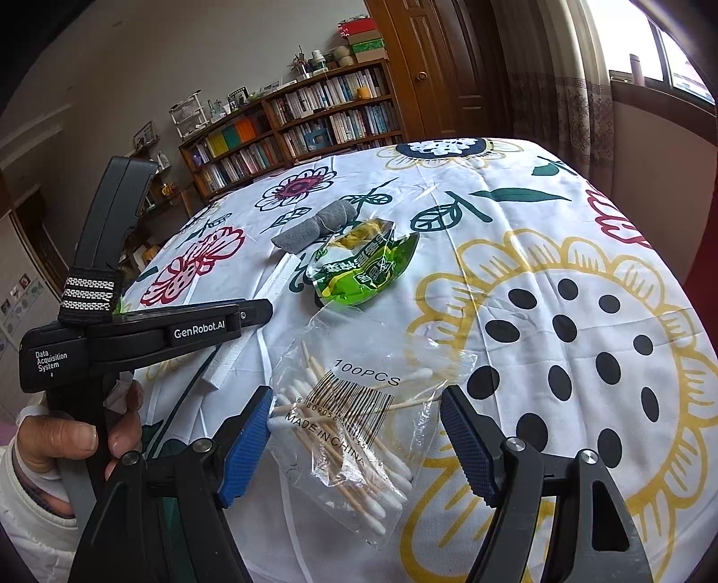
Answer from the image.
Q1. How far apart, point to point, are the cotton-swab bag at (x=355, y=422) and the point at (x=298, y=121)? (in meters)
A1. approx. 1.91 m

